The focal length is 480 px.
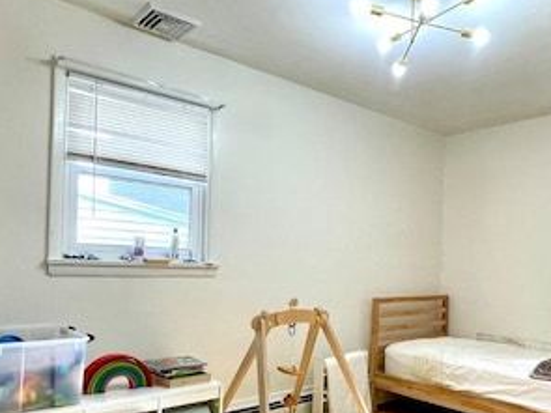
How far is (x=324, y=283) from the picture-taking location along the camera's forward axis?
355cm

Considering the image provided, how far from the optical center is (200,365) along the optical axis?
2.54 m

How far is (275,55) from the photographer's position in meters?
3.11

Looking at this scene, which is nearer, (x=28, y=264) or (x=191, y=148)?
(x=28, y=264)

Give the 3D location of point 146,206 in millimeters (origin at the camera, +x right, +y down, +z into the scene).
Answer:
(-721, 27, 2892)

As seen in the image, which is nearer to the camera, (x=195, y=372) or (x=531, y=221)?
(x=195, y=372)

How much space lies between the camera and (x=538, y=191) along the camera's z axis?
12.3ft

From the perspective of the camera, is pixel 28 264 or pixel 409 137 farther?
pixel 409 137

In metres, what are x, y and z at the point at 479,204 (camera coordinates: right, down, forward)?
(1.87, 0.00, 4.18)

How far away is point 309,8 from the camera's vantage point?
2541 millimetres

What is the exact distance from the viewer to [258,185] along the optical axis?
129 inches

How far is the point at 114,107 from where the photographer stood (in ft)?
9.24

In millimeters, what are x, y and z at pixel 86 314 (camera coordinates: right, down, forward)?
(-976, 595, 2594)

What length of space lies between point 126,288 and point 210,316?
1.81ft

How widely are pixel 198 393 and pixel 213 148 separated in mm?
1484

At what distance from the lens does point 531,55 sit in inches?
111

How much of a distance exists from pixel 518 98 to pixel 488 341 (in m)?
1.99

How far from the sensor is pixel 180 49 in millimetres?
3043

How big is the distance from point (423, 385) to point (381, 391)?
554mm

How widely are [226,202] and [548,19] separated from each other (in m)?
2.05

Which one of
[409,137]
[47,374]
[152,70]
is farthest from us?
[409,137]

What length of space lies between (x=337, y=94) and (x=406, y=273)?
1643mm

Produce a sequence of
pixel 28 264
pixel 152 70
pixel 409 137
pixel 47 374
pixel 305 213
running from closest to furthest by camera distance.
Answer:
pixel 47 374
pixel 28 264
pixel 152 70
pixel 305 213
pixel 409 137
